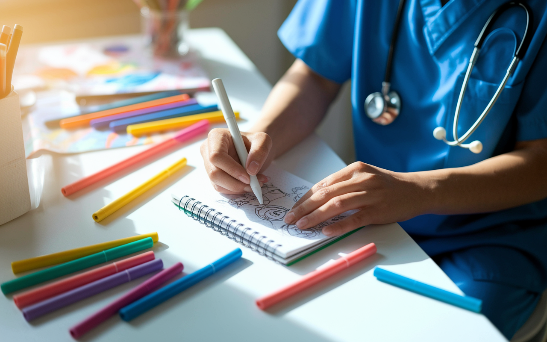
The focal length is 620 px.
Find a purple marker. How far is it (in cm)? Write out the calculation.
Position in the image: (90, 289)
Edges: (23, 314), (162, 262)
Apparent size = √((162 - 23)² + (314 - 262)²) = 148 px
Real size ≈ 13.0 cm
Depth = focal length × real size / apparent size = 620 × 13.0 / 148 = 54.5 cm
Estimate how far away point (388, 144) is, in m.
0.857
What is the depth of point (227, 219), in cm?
62.0
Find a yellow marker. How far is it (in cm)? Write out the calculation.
Position in the image: (74, 253)
Edges: (11, 269), (157, 234)
Apparent size = √((157 - 11)² + (269 - 234)²) = 150 px
Real size ≈ 13.9 cm
Depth = focal length × real size / apparent size = 620 × 13.9 / 150 = 57.5 cm
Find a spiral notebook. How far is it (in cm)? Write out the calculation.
Position in the image: (255, 215)
Edges: (173, 194), (345, 235)
Apparent size = √((345 - 173)² + (235 - 194)²) = 177 px
Real size ≈ 18.0 cm
Depth = focal length × real size / apparent size = 620 × 18.0 / 177 = 63.1 cm
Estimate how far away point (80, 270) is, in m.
0.570
